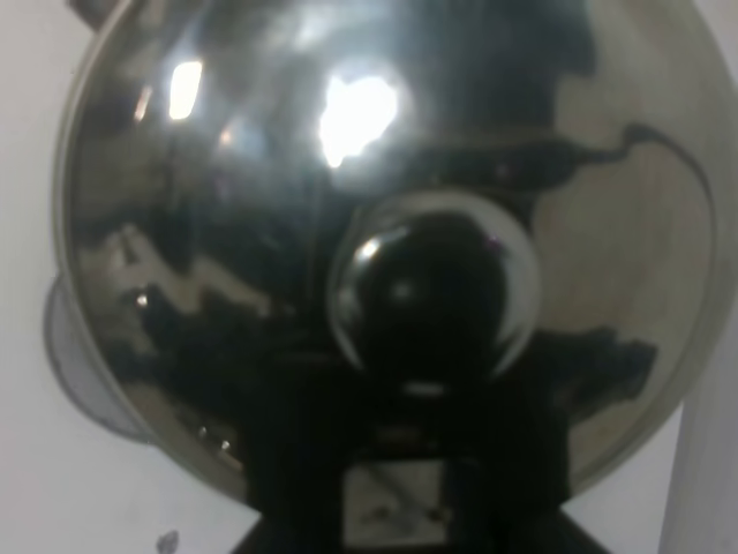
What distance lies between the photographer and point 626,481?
373mm

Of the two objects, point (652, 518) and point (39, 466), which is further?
point (652, 518)

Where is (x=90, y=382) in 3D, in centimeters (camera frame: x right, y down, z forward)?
(-10.0, 3.7, 25.3)

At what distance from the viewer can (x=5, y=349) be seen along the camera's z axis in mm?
239

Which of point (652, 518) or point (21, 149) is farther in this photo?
point (652, 518)

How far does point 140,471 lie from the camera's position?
26.6 centimetres

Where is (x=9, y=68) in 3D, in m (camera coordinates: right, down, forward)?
(-0.115, -0.067, 0.225)

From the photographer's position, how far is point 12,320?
239mm

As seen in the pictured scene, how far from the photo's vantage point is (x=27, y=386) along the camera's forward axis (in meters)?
0.244

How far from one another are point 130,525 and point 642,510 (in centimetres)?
26.4

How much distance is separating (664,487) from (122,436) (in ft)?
0.936

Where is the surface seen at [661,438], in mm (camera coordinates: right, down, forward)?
(154, 84, 377)

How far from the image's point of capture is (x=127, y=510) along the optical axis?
0.266m

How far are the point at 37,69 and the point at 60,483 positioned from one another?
143 mm

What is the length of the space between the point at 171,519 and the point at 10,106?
16.0 centimetres

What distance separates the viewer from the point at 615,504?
372 mm

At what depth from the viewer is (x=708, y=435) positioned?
40.5 centimetres

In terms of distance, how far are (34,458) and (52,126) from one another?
0.115 m

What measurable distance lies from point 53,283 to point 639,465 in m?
0.299

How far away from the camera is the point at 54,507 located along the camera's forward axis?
25.5 centimetres
